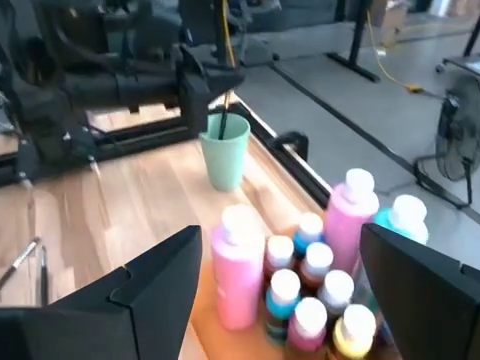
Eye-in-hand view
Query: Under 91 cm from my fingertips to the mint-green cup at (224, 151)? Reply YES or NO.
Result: YES
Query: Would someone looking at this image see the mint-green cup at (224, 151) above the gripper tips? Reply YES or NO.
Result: YES
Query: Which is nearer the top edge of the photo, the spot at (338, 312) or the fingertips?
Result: the fingertips
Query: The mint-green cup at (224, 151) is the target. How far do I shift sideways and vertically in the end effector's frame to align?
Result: left 5.9 cm / down 7.5 cm
